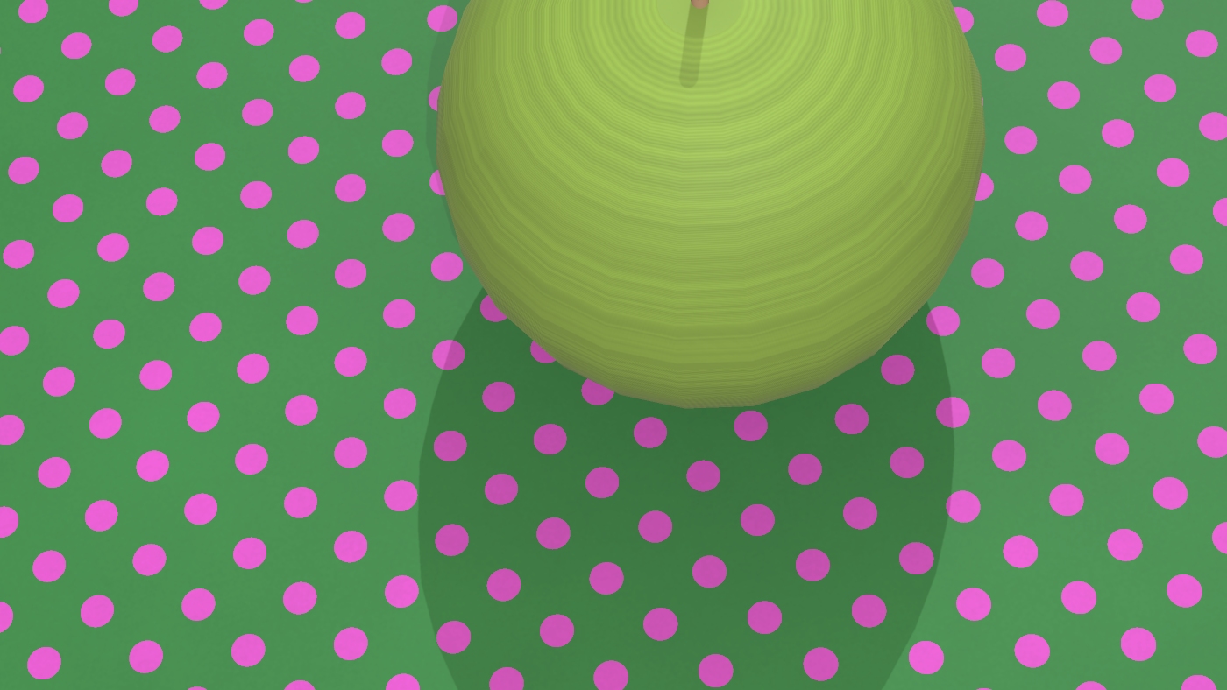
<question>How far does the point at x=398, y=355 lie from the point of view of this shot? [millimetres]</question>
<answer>~409 mm</answer>
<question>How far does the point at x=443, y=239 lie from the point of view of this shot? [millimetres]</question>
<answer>~418 mm</answer>
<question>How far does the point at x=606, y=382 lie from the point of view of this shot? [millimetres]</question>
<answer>~371 mm</answer>
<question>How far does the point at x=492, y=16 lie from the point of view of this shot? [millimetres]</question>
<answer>~360 mm</answer>
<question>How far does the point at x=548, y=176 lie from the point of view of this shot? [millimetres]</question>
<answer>~348 mm</answer>
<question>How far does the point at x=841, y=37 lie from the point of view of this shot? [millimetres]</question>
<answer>~346 mm</answer>
